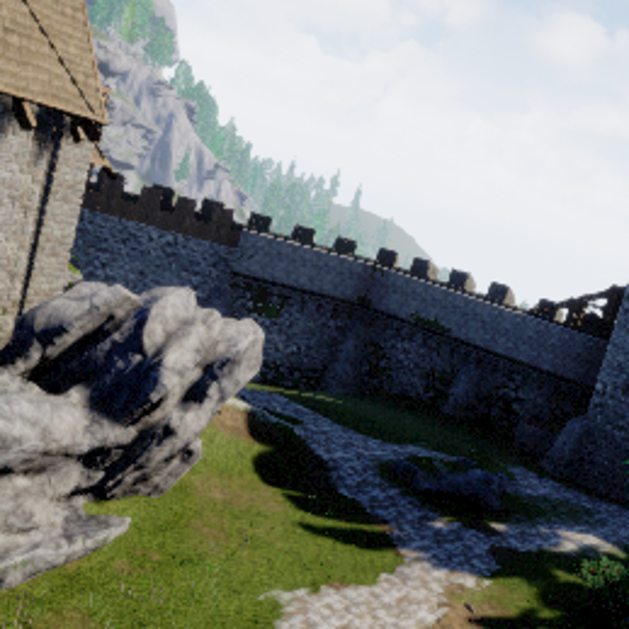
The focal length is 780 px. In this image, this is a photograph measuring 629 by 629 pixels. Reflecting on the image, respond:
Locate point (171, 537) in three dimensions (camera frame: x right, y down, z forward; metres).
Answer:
(-3.42, 5.74, 20.75)

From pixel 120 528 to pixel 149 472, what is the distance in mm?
1647

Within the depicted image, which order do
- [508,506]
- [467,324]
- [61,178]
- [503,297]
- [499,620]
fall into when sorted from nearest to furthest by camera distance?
[499,620] < [61,178] < [508,506] < [467,324] < [503,297]

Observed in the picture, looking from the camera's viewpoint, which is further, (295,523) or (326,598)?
(295,523)

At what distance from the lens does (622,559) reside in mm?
27017

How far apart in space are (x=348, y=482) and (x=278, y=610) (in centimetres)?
964

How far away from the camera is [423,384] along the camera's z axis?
46879 millimetres

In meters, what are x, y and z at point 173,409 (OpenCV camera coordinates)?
(-3.30, 2.44, 20.62)

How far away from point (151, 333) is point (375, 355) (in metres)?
30.0

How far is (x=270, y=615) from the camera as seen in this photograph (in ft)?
61.5

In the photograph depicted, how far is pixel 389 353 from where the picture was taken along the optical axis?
4850 cm

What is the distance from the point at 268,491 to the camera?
25.8m

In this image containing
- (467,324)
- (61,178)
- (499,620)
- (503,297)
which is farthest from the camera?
(503,297)

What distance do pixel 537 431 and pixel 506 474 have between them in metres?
10.6

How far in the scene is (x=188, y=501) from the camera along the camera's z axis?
2300 cm

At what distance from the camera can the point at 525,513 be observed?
2980cm

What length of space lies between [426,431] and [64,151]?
22.5 meters

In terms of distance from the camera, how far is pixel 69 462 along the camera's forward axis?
18.4 meters

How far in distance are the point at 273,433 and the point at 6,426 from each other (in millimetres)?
13434

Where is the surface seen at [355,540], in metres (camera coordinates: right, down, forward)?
(1.42, 7.09, 24.21)

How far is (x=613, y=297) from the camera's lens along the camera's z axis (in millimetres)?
40265

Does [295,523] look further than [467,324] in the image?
No
